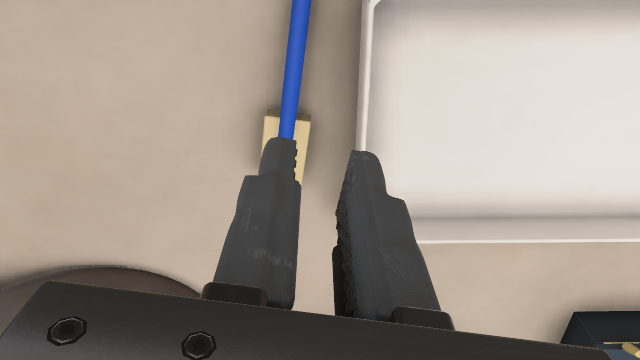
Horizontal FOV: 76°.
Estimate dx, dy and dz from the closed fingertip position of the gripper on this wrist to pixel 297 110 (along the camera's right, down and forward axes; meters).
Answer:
(-0.020, -0.064, 0.229)

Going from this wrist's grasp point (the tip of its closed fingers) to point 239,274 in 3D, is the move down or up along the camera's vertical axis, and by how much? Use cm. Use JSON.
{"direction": "down", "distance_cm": 2.0}

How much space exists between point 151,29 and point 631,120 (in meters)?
0.466

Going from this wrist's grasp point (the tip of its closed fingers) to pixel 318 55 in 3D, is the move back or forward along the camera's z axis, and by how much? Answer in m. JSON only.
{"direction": "forward", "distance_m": 0.223}

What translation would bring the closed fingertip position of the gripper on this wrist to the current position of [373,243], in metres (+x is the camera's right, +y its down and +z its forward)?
(0.014, 0.017, -0.051)

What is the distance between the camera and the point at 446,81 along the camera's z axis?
0.385 metres

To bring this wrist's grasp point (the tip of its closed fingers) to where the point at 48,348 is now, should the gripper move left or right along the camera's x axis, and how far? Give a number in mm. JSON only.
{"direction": "left", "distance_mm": 34}

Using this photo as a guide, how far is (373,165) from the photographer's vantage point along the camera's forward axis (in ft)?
0.452

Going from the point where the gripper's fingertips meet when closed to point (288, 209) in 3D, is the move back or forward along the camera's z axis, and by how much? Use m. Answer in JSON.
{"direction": "back", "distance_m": 0.045}

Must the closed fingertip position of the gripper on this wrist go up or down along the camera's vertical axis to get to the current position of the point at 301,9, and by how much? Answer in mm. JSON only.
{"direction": "up", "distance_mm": 139}

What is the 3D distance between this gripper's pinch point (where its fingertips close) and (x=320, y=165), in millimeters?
282

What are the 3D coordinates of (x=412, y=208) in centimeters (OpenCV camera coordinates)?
(10.3, 3.2, 45.9)

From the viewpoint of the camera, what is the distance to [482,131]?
1.351 ft

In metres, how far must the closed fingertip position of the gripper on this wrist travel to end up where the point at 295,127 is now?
0.241

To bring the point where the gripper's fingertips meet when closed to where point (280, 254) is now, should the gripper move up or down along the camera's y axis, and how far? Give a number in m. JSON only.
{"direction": "down", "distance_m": 0.018}

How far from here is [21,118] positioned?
0.405 m

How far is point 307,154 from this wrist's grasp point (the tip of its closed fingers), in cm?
27.6

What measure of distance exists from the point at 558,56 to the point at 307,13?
23.1cm

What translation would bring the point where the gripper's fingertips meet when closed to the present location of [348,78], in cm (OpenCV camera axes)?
(2.8, -9.5, 23.4)

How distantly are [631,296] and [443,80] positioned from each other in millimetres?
413
